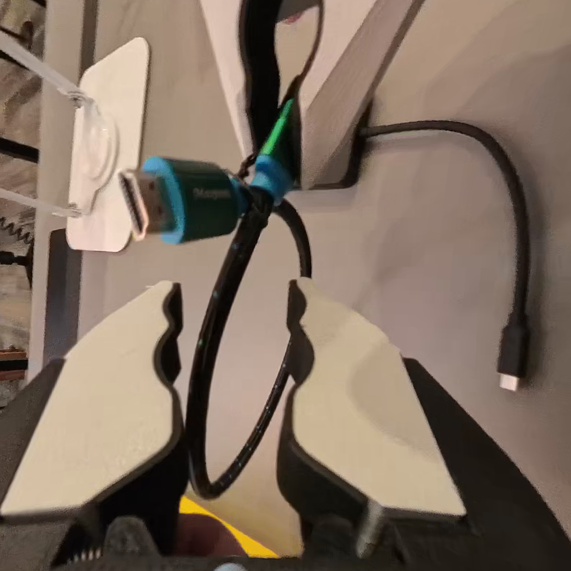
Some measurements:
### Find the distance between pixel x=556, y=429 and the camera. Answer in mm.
184 mm

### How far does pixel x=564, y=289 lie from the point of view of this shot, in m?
0.188 m

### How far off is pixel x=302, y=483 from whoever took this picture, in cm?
6.9 cm

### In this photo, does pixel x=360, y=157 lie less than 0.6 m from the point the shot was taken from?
yes

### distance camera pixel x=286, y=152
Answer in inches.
4.6 in

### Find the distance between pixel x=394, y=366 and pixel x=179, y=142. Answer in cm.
34.0 cm

